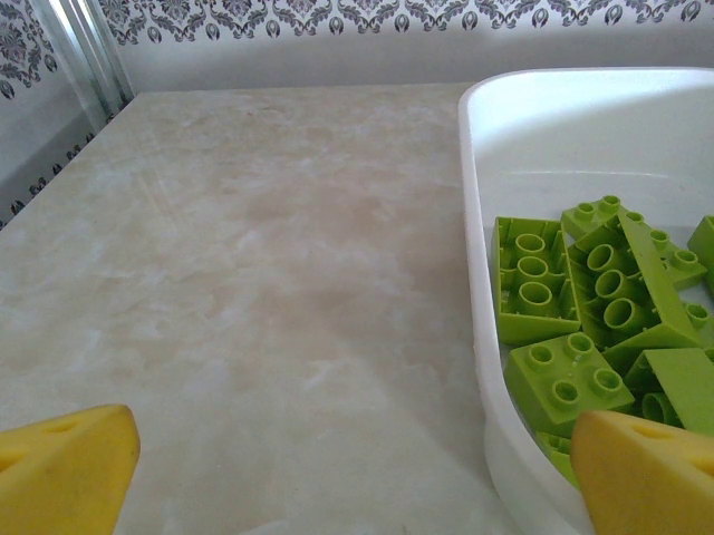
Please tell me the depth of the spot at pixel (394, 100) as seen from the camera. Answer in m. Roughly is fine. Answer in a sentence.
The estimated depth of the spot at pixel (394, 100) from the camera is 0.38 m.
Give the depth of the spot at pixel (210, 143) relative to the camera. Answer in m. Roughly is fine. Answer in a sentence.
The depth of the spot at pixel (210, 143) is 0.35 m.
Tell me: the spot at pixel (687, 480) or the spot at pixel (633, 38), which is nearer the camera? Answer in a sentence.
Depth-wise, of the spot at pixel (687, 480) and the spot at pixel (633, 38), the nearer is the spot at pixel (687, 480).
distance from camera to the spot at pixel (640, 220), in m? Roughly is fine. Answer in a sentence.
The spot at pixel (640, 220) sits 0.21 m from the camera.
